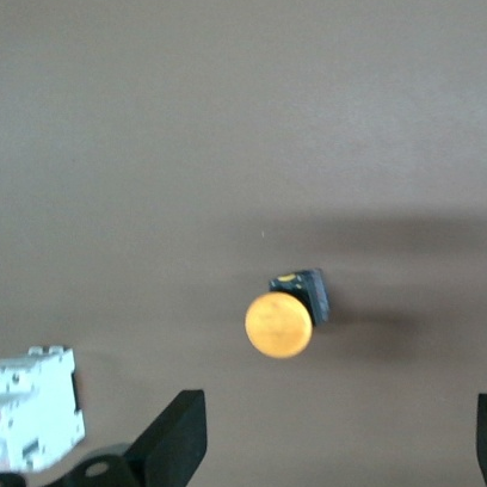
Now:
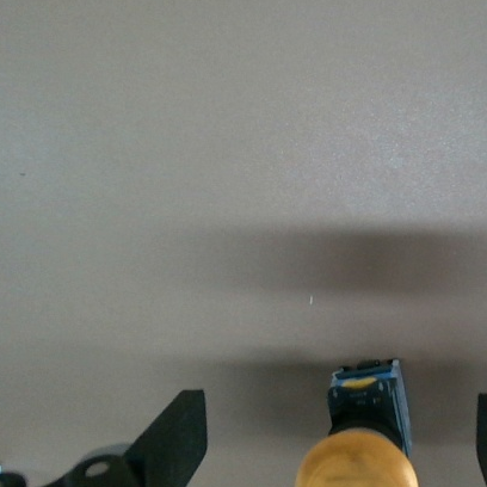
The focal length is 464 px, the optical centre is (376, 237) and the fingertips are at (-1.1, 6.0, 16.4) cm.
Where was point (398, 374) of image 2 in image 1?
[317, 276]
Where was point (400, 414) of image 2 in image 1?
[313, 296]
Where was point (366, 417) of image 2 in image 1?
[288, 293]
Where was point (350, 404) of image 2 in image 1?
[282, 290]
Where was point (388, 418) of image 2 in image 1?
[303, 295]
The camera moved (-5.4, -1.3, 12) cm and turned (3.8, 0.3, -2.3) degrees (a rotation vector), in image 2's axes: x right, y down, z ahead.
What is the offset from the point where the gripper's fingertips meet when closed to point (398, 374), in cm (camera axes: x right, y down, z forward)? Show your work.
Same point in image 1: (317, 276)
Lens distortion: small
Corrected for the turn = (317, 276) rotated by (-3.8, -0.3, 2.3) degrees = (312, 305)
Disparity in x = 312 − 398 = -86 px
Pixels from centre = 312 − 376 = -64 px
Depth = (focal length × move right − pixels from centre × move ahead) / disparity = (464 × (-5.4) − (-64) × 12) / (-86) = (-2505.6 − (-768)) / (-86) = -1737.6 / (-86) = 20.2 cm
Right of the camera = (x − centre x) × depth / focal length = (398 − 376) × 20.2 / 464 = 1.0 cm
Down from the camera = (y − centre y) × depth / focal length = (374 − 237) × 20.2 / 464 = 6.0 cm
Offset = (right, down, depth) − fingertips = (1.0, 6.0, 20.2) − (-1.1, 6.0, 16.4) = (2.1, 0.0, 3.8) cm
Between the fingers? no
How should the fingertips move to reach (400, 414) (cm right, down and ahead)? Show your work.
Same point in image 1: (313, 296)
Lens distortion: small
Corrected for the turn = (313, 296) rotated by (-3.8, -0.3, 2.3) degrees = (307, 325)
Disparity in x = 307 − 400 = -93 px
Pixels from centre = 307 − 376 = -69 px
Depth = (focal length × move right − pixels from centre × move ahead) / disparity = (464 × (-5.4) − (-69) × 12) / (-93) = (-2505.6 − (-828)) / (-93) = -1677.6 / (-93) = 18.0 cm
Right of the camera = (x − centre x) × depth / focal length = (400 − 376) × 18.0 / 464 = 0.9 cm
Down from the camera = (y − centre y) × depth / focal length = (414 − 237) × 18.0 / 464 = 6.9 cm
Offset = (right, down, depth) − fingertips = (0.9, 6.9, 18.0) − (-1.1, 6.0, 16.4) = (2.0, 0.9, 1.6) cm
Between the fingers? no
